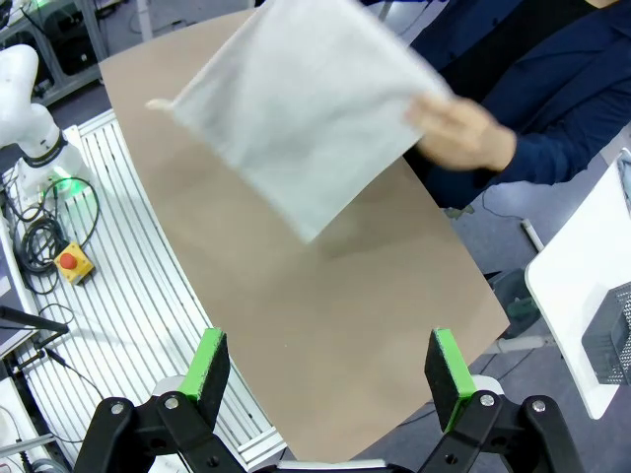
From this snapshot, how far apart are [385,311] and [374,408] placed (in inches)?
8.15

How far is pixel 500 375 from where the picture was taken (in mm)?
1698

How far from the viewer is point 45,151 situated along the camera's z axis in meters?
0.673

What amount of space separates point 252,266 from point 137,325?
33.2 centimetres

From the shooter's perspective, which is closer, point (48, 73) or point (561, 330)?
point (561, 330)

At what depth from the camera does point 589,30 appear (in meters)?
0.415

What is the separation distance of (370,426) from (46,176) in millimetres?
979

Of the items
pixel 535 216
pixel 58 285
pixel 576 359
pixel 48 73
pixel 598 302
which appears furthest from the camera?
pixel 535 216

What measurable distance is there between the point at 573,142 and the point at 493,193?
1613mm

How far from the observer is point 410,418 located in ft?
5.046

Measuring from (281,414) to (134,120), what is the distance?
2.463 ft

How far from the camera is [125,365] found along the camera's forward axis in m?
0.725

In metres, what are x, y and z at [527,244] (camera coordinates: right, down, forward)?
(1.336, 0.001, 1.995)

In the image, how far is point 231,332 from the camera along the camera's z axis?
670 millimetres

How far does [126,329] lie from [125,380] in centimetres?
12.4

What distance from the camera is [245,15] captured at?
0.945 metres

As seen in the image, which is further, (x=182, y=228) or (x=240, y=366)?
(x=182, y=228)

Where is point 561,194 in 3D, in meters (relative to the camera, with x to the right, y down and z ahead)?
(1.807, -0.370, 2.193)

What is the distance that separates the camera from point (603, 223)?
1.012 meters

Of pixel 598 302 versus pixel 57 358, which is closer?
pixel 57 358

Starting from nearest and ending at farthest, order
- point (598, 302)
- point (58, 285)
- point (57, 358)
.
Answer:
point (57, 358)
point (58, 285)
point (598, 302)

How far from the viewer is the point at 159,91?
80.4 cm

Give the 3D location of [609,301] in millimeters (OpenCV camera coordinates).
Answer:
(949, 183, 868)
